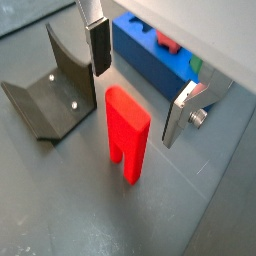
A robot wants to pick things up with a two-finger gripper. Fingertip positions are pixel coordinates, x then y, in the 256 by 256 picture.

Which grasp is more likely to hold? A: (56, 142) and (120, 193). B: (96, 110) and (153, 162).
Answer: B

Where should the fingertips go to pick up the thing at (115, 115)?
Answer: [[104, 108], [151, 153]]

